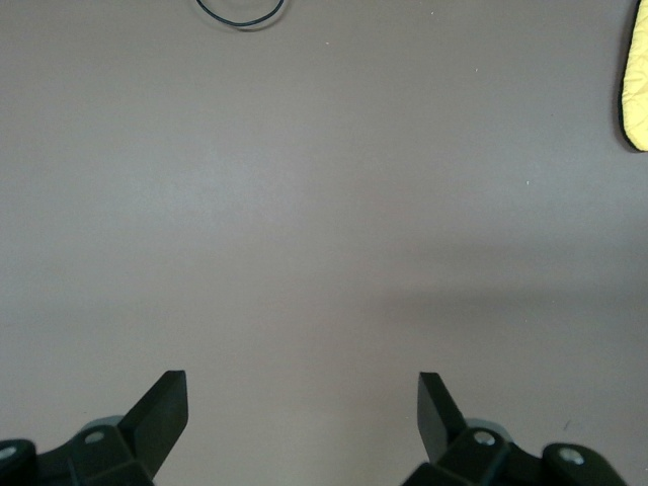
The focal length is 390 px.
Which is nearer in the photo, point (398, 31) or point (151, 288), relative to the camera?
point (398, 31)

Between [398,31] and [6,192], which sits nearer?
[398,31]

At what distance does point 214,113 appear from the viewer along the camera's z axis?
580mm

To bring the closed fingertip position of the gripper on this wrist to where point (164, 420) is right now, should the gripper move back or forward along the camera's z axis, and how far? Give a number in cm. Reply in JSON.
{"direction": "back", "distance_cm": 3.3}

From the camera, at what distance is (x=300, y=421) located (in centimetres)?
61.2

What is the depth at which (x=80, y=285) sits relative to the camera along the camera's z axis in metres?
0.608

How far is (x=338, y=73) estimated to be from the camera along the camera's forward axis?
0.569 metres

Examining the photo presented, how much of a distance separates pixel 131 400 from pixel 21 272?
26.4 centimetres

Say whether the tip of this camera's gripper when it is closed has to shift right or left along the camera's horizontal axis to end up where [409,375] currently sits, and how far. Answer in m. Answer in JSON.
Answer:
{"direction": "right", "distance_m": 0.136}

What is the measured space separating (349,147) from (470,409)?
0.439 m

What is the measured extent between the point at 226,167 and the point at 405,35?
32.3 cm

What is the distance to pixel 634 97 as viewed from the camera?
54.0cm

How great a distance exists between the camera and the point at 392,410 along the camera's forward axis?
60.5 cm

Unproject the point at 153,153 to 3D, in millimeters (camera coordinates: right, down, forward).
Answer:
(-261, -141, 587)

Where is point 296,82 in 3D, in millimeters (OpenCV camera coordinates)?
(-45, -241, 572)

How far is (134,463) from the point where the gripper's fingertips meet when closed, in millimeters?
82

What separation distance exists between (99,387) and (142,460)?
60.9 centimetres

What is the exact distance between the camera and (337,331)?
1.961 feet

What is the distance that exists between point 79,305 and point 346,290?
419 millimetres

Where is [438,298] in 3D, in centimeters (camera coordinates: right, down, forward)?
(16.8, 7.6, 58.9)

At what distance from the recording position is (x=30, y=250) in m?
0.606

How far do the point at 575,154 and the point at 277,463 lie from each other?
0.651 meters

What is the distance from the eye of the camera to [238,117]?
0.579 m

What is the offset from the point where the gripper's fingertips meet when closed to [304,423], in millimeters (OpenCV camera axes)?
(-26, 214, 448)
